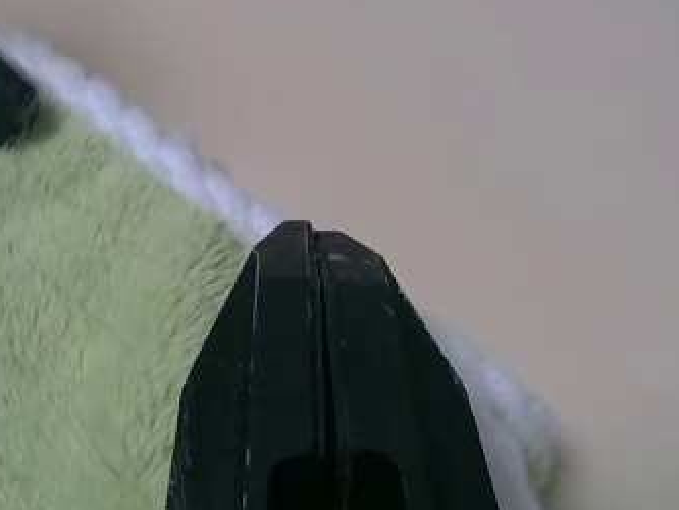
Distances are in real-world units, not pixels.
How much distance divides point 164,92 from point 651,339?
14.6 centimetres

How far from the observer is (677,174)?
0.218 m

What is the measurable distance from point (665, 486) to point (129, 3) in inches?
8.24

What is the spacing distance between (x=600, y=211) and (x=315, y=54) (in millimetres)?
95

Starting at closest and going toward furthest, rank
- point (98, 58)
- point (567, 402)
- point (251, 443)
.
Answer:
point (251, 443), point (567, 402), point (98, 58)

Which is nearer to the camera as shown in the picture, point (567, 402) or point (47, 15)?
point (567, 402)

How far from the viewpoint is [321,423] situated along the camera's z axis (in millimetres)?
86

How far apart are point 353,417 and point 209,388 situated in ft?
0.058

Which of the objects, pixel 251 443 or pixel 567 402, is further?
pixel 567 402

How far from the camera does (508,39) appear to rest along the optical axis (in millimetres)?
250

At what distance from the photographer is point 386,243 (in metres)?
0.203

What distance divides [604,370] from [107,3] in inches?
7.58

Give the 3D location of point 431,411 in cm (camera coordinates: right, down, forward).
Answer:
(0.9, 1.6, 8.9)

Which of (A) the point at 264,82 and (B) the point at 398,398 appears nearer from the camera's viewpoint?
(B) the point at 398,398

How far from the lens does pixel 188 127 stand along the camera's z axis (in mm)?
227

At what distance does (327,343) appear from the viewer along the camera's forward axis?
0.320ft

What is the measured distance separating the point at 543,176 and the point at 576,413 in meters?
0.066

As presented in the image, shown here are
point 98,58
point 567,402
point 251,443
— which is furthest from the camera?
point 98,58

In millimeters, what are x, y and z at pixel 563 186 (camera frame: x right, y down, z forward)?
(57, -18, 216)

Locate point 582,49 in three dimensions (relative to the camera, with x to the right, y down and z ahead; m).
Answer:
(0.071, -0.061, 0.246)

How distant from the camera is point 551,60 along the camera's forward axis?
244mm

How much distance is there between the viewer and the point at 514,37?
0.821ft

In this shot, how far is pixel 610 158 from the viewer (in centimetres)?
22.2
